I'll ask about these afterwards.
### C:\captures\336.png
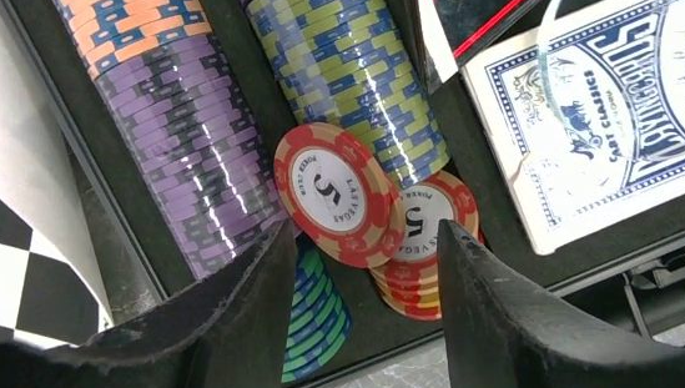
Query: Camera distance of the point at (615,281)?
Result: 0.219 meters
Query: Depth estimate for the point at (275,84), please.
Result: 0.165 meters
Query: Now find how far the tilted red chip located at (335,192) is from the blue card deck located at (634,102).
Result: 0.091 meters
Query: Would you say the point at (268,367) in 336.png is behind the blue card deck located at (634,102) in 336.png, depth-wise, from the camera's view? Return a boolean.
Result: False
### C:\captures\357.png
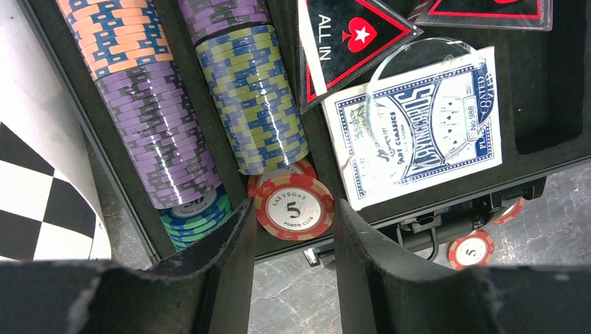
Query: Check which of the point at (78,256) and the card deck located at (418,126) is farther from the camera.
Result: The point at (78,256)
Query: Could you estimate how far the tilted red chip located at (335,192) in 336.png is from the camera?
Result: 0.153 meters
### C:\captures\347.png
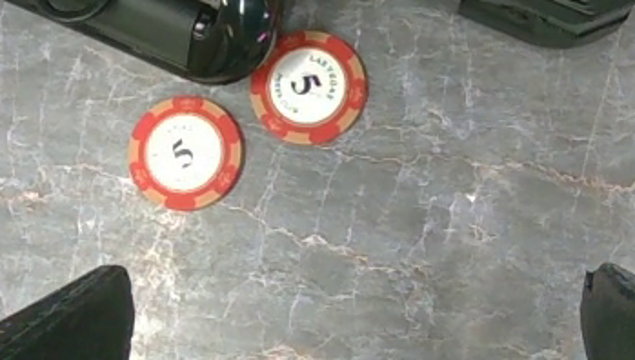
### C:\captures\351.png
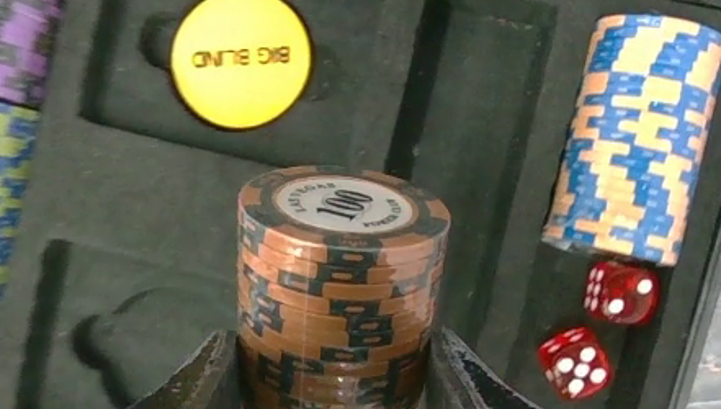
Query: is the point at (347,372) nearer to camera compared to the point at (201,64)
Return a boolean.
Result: True
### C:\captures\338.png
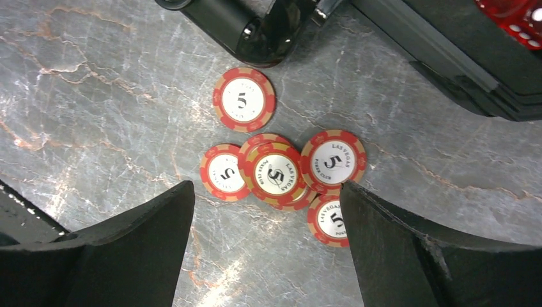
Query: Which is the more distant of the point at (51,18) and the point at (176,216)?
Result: The point at (51,18)
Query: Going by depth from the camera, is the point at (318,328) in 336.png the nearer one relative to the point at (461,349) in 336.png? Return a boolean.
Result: False
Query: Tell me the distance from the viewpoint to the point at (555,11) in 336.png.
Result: 0.147 meters
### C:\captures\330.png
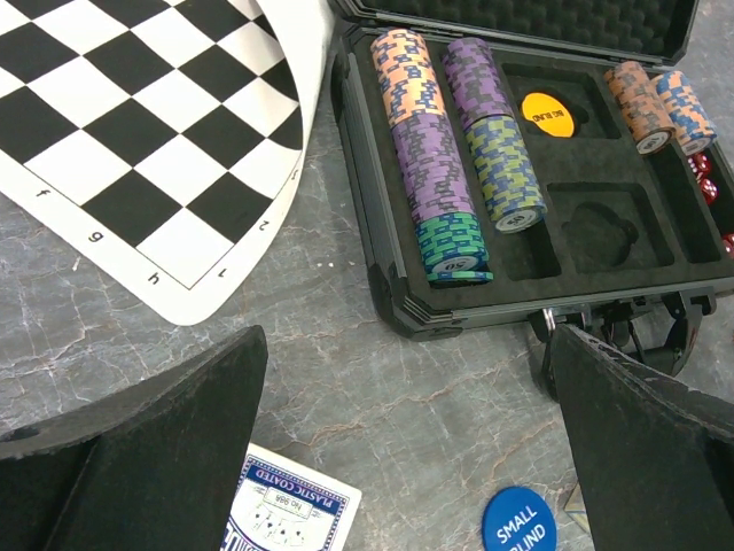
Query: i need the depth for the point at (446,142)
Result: 0.290 meters
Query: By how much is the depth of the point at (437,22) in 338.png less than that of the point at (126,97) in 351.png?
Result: 0.145 meters
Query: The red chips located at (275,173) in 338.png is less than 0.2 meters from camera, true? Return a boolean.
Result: True
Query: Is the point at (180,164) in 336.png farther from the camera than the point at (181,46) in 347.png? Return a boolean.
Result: False
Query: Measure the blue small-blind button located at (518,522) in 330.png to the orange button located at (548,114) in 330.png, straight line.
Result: 0.296 meters
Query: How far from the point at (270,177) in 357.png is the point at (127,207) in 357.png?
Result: 0.081 meters
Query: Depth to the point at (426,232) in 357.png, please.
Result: 0.220 meters
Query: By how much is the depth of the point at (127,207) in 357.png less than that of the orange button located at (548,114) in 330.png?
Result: 0.216 meters
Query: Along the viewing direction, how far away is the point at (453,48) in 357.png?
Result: 0.144 meters
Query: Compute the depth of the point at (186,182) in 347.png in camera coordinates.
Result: 0.273 meters
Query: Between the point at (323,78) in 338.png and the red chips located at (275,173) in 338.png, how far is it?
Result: 0.063 meters
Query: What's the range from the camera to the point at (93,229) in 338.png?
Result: 0.083 meters
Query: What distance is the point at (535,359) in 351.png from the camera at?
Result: 0.239 meters
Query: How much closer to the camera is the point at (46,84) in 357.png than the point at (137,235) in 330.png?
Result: 0.128 meters
